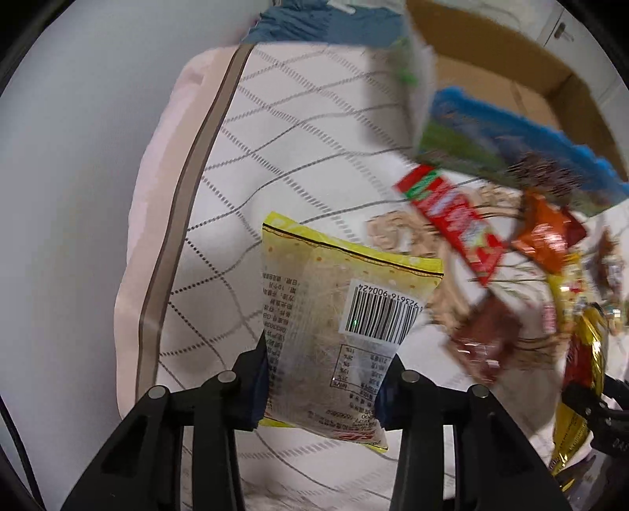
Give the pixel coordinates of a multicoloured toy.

no multicoloured toy visible

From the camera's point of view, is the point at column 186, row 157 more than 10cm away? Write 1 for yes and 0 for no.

1

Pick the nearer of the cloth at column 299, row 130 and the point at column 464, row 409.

the point at column 464, row 409

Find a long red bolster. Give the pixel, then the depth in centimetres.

can't see any long red bolster

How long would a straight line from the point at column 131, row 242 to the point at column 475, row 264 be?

30.3cm

